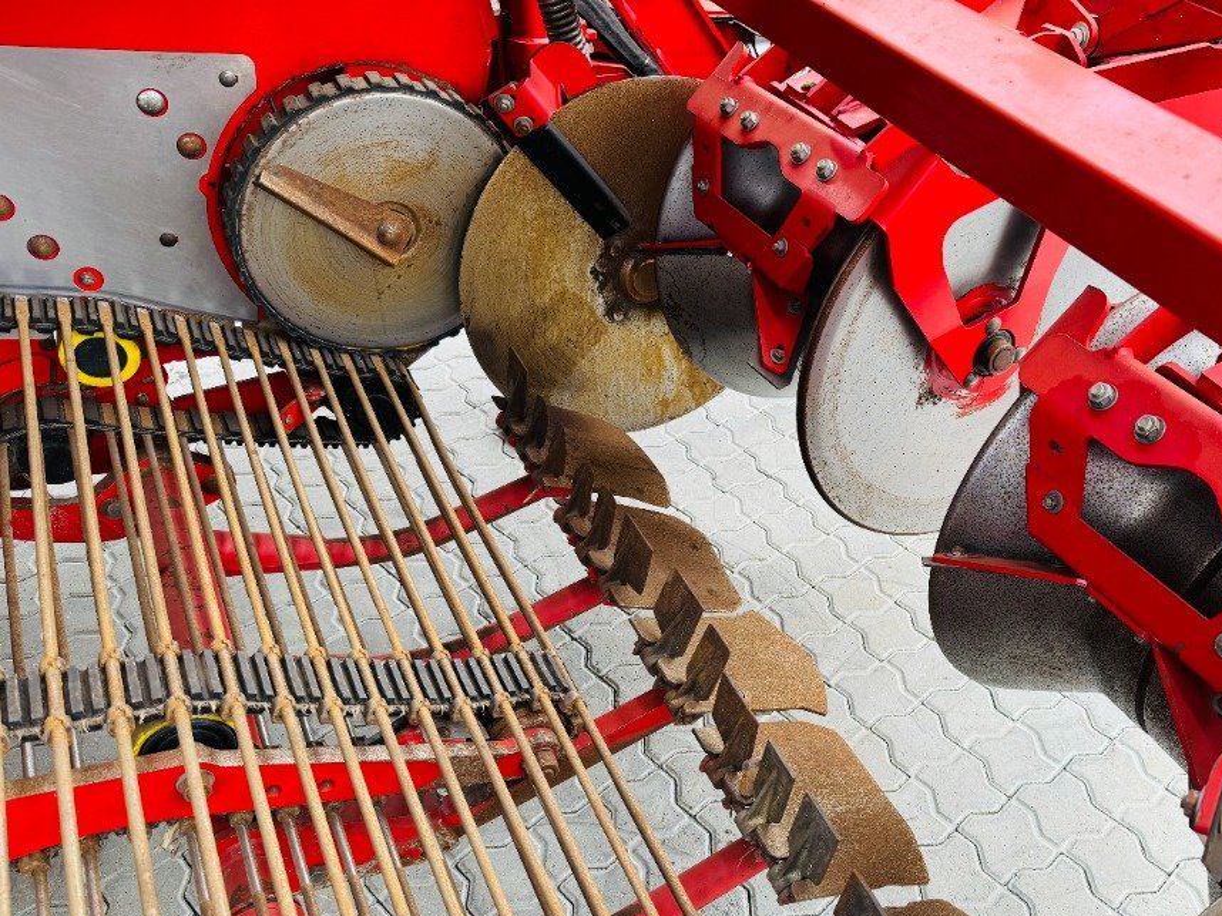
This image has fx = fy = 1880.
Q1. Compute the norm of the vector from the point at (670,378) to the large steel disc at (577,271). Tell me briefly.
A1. Roughly 1.0 feet in a straight line.

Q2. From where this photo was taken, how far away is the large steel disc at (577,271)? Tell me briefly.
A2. I'd say 10.7 feet.

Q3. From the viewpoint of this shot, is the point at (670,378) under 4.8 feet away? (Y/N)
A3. N

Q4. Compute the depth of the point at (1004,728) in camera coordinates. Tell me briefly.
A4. 12.1 feet, roughly.

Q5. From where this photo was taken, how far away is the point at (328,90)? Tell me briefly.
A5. It's about 9.6 feet away.

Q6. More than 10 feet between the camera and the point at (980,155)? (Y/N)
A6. N

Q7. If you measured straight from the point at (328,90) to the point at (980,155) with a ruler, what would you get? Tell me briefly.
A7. Straight line: 4.1 feet.

